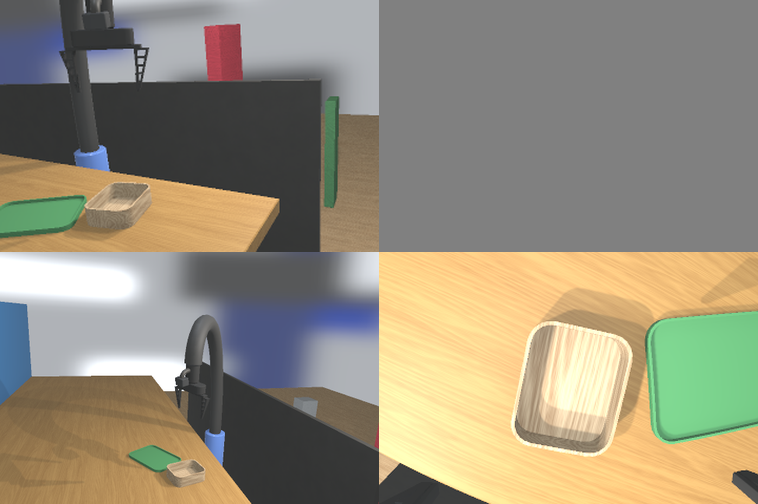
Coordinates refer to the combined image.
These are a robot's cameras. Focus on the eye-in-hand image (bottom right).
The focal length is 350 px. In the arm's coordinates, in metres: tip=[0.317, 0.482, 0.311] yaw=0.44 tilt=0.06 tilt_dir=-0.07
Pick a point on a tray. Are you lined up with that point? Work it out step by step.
Tray: at (571, 388)
Where the gripper would land: (555, 378)
Gap right in the picture ≈ 0.015 m
Gap up in the picture ≈ -0.010 m
Picture right, in the arm's axes = (cos(yaw), sin(yaw)) = (cos(0.44), sin(0.44)) = (0.905, 0.426)
Picture up, in the arm's axes = (-sin(yaw), cos(yaw)) = (-0.426, 0.905)
Move = gap right × picture right + gap up × picture up = 0.015 × (0.905, 0.426) + (-0.010) × (-0.426, 0.905) = (0.018, -0.003) m
New position = tip + move = (0.317, 0.482) + (0.018, -0.003) = (0.335, 0.479) m
Distance to move = √(0.018² + (-0.003)²) = 0.018 m
Lined up (within 0.02 m)? 0.018 < 0.02, so yes
